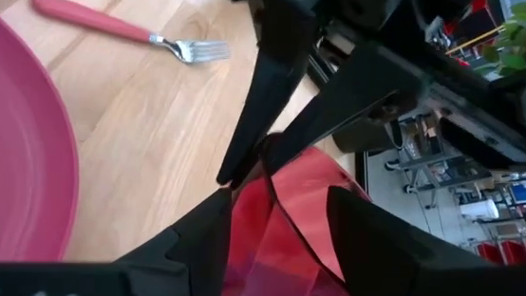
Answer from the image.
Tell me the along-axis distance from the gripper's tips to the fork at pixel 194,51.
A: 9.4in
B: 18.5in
A
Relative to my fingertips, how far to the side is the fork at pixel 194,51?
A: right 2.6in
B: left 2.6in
B
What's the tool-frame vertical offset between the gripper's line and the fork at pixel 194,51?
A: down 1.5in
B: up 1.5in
B
